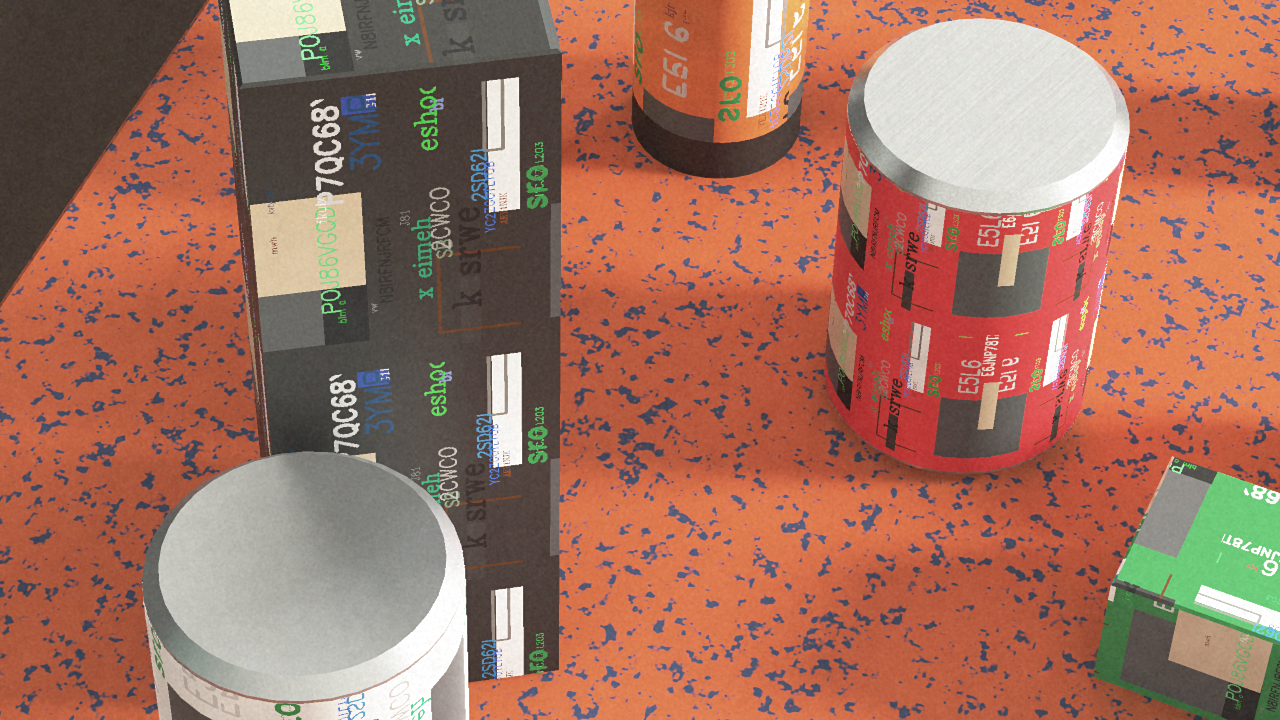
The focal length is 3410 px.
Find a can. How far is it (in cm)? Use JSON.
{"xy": [972, 243], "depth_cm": 87.9}
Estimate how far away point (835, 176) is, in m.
1.030
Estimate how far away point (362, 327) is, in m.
0.791
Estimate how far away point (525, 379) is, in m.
0.815
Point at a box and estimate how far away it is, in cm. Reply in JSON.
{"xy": [413, 269], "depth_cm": 78.0}
